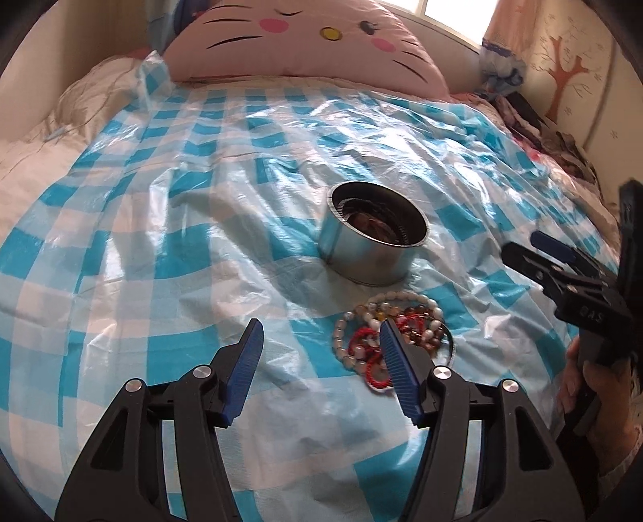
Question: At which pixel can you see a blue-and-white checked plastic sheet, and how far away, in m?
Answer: (160,240), 0.200 m

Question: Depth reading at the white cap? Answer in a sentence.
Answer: I don't see the white cap anywhere in the frame.

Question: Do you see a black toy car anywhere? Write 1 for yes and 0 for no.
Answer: 0

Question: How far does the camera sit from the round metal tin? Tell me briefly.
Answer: About 0.185 m from the camera.

